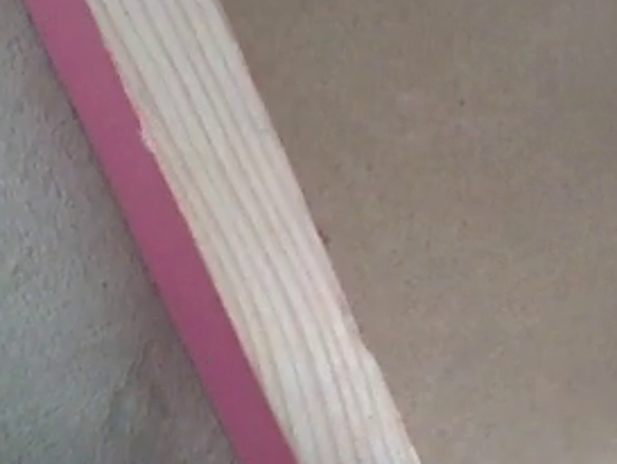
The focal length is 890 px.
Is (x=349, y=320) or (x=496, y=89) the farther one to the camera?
(x=496, y=89)

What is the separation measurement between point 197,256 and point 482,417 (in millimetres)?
53

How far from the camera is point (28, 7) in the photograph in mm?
110

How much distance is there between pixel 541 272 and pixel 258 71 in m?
0.053

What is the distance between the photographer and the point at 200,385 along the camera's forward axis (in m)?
0.114

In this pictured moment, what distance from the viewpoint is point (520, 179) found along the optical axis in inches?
5.37

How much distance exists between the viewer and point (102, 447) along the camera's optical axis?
0.107 meters

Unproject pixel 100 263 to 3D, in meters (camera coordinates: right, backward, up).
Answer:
(-0.025, -0.111, -0.004)

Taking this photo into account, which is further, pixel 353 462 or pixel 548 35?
pixel 548 35

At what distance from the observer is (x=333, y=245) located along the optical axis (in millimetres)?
121

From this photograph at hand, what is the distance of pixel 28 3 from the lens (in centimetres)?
10.9

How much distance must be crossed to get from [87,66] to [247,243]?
0.026m

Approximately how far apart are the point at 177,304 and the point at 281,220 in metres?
0.018

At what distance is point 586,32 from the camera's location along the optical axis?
14.9 cm

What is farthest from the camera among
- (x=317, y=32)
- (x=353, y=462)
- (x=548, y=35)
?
(x=548, y=35)

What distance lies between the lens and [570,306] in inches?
5.37

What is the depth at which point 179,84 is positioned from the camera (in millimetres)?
99

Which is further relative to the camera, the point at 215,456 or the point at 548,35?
the point at 548,35

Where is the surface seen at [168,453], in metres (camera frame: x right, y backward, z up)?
(-0.017, -0.110, -0.028)

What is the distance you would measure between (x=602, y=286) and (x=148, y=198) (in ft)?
0.251

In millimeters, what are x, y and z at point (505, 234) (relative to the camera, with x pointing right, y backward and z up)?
(30, -133, 0)

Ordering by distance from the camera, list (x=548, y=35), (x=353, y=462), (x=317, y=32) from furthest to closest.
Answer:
1. (x=548, y=35)
2. (x=317, y=32)
3. (x=353, y=462)

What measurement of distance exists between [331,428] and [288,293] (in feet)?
0.054
